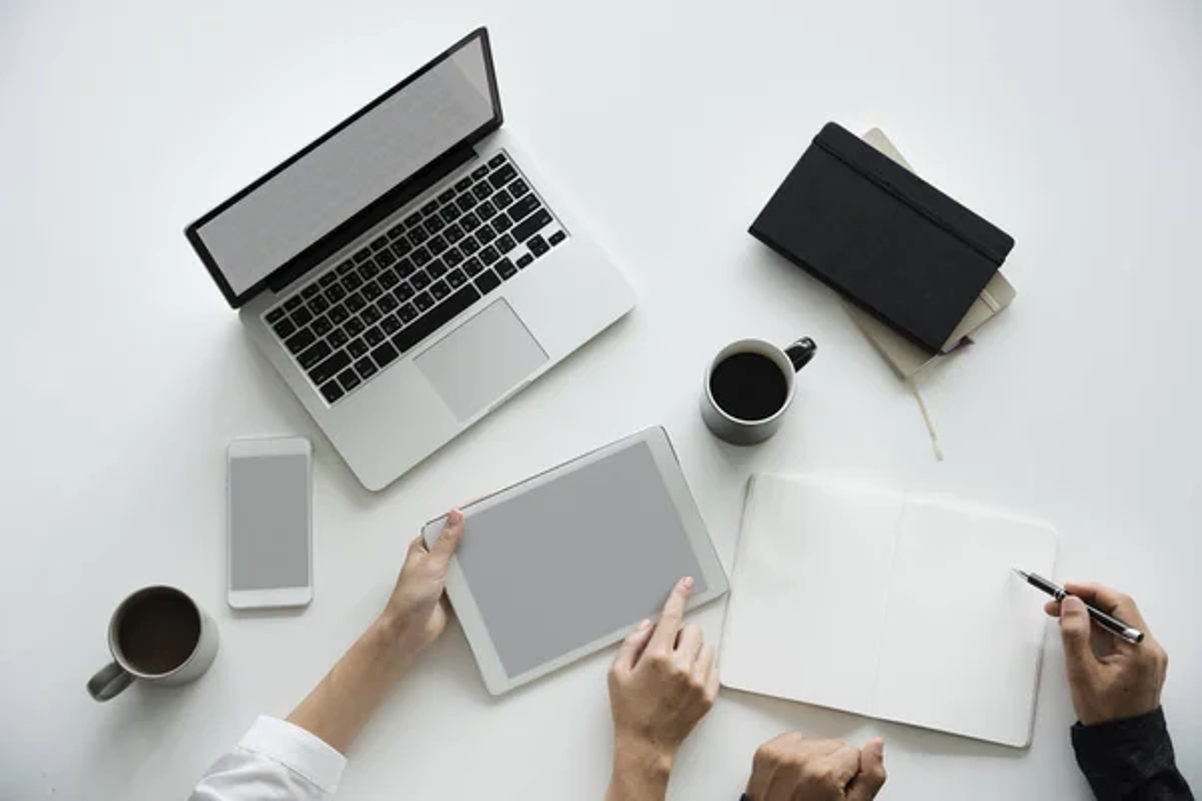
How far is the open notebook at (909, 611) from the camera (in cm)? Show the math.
Opposite edges: (731, 573), (1046, 630)
Real span: about 34.1 cm
Span in pixels = sqrt((1046 - 731)^2 + (630 - 573)^2) = 320 px
Focal length: about 1080 px
Depth = focal length * real span / span in pixels = 1080 * 34.1 / 320 = 115.1 cm
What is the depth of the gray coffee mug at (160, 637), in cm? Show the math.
Opposite edges: (88, 692), (213, 620)
Real span: about 14.7 cm
Span in pixels = sqrt((213 - 88)^2 + (692 - 620)^2) = 144 px
Depth = focal length * real span / span in pixels = 1080 * 14.7 / 144 = 110.2 cm
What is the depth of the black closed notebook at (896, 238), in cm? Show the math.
Opposite edges: (785, 176), (975, 303)
Real span: about 25.3 cm
Span in pixels = sqrt((975 - 785)^2 + (303 - 176)^2) = 229 px
Depth = focal length * real span / span in pixels = 1080 * 25.3 / 229 = 119.3 cm
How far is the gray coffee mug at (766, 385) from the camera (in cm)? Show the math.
Opposite edges: (711, 361), (810, 361)
Real span: about 10.3 cm
Span in pixels = 810 - 711 = 99 px
Depth = focal length * real span / span in pixels = 1080 * 10.3 / 99 = 112.4 cm
